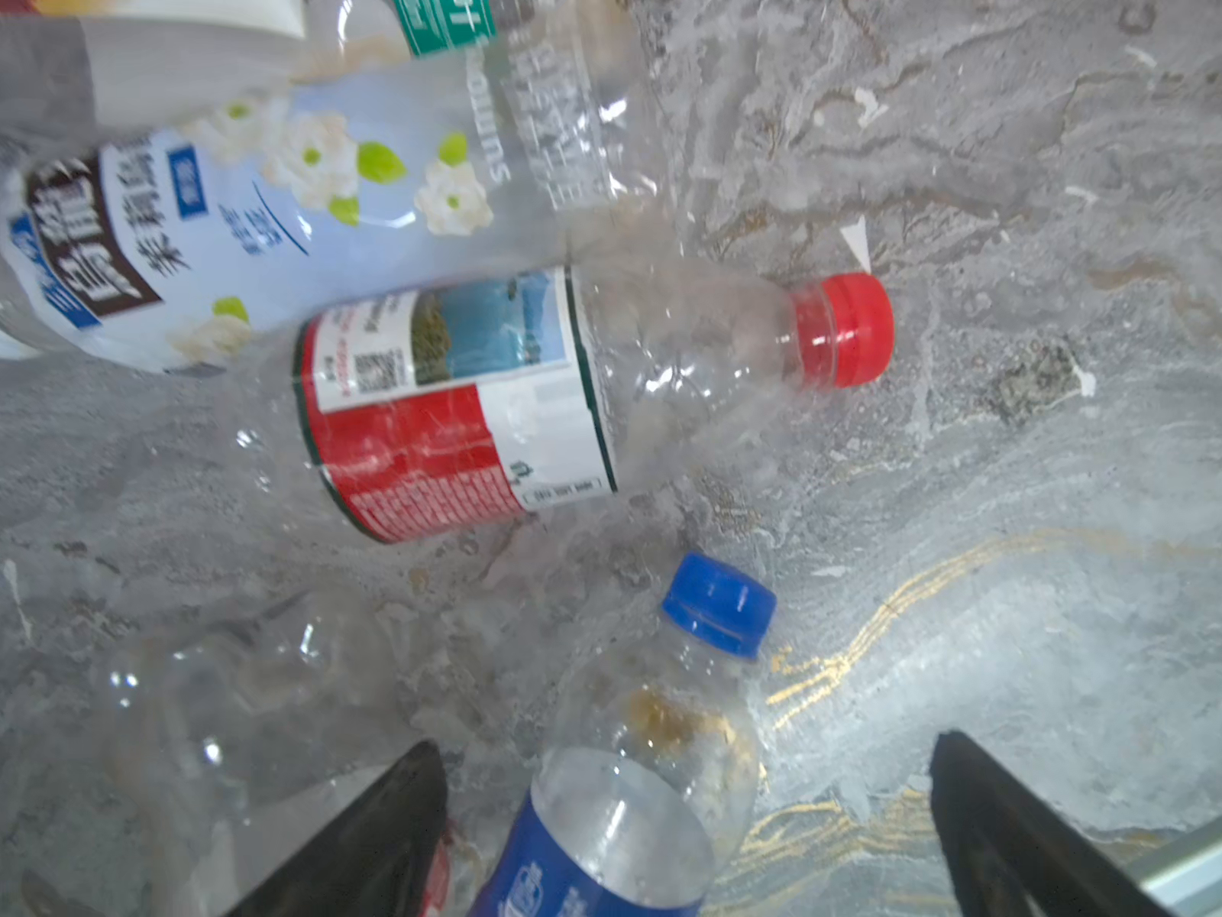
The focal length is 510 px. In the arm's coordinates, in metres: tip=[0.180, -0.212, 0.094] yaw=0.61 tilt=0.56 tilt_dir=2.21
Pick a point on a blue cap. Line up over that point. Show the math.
Blue cap: at (720, 606)
Spot straight below the gripper: (687, 653)
Gap right in the picture ≈ 0.009 m
Gap up in the picture ≈ 0.022 m
Picture right, in the arm's axes = (cos(yaw), sin(yaw)) = (cos(0.61), sin(0.61)) = (0.820, 0.573)
Picture up, in the arm's axes = (-sin(yaw), cos(yaw)) = (-0.573, 0.820)
Move = gap right × picture right + gap up × picture up = 0.009 × (0.820, 0.573) + 0.022 × (-0.573, 0.820) = (-0.005, 0.023) m
New position = tip + move = (0.180, -0.212) + (-0.005, 0.023) = (0.175, -0.189) m
Distance to move = √((-0.005)² + 0.023²) = 0.024 m
Lined up to begin with (within 0.02 m)? 0.024 ≥ 0.02, so no
